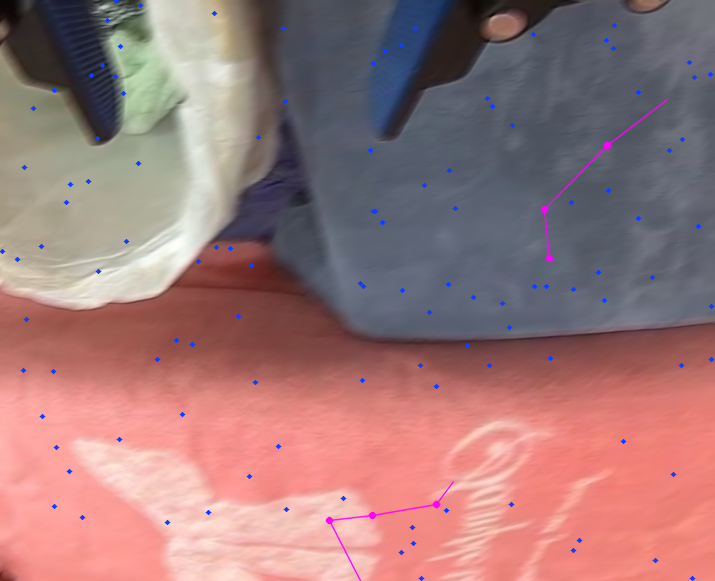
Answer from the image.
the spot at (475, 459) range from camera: 30 centimeters.
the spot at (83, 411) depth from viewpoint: 33 centimeters.
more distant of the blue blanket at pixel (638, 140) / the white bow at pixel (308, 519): The white bow.
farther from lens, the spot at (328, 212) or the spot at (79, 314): The spot at (79, 314).
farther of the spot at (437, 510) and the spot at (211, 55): The spot at (437, 510).
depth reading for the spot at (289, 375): 32 centimeters.
